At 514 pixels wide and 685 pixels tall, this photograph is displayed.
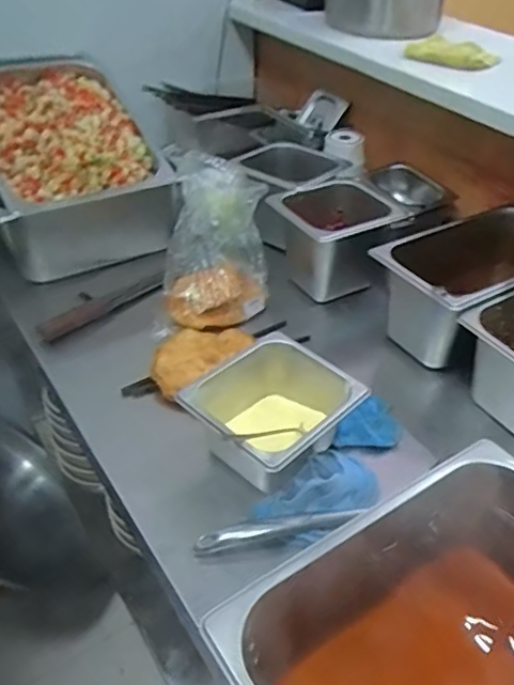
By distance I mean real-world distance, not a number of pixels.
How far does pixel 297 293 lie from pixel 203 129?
546 mm

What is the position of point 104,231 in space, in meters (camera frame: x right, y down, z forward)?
(-0.256, -0.188, 1.066)

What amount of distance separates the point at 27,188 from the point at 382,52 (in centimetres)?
70.4

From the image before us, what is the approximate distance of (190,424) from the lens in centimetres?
83.2

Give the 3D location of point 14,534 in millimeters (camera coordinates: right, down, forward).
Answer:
(-537, 430, 1408)

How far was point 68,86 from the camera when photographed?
1.120m

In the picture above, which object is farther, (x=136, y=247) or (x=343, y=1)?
(x=343, y=1)

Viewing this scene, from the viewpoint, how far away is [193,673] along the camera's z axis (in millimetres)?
1179

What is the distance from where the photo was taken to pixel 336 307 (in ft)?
3.404

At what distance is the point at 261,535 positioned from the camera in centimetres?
66.8

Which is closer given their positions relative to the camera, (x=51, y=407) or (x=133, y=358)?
(x=133, y=358)

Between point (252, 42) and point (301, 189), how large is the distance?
0.720 m

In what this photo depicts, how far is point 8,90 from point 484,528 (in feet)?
3.373

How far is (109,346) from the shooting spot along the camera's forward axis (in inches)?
37.75

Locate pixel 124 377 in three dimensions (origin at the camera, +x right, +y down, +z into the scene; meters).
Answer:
(-0.185, 0.050, 0.880)

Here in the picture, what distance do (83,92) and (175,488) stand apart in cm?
76.5

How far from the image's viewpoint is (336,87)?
4.244 ft

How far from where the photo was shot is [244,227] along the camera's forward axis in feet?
3.307

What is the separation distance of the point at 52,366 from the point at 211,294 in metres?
0.253

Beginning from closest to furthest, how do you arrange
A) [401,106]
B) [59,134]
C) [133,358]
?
[133,358] → [59,134] → [401,106]

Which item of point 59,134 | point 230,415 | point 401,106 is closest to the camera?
point 230,415

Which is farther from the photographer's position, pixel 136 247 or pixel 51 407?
pixel 51 407

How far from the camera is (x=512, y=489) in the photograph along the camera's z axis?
533 millimetres
